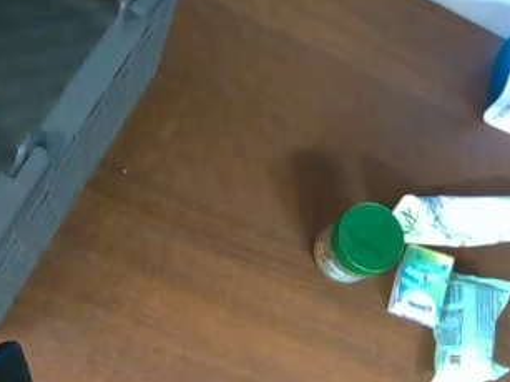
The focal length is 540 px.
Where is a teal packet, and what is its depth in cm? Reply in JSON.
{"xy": [477, 294], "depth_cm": 56.1}
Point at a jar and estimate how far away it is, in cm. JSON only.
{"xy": [359, 244], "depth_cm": 50.1}
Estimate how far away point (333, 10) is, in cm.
67.6
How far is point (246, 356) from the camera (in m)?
0.52
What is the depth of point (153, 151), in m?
0.56
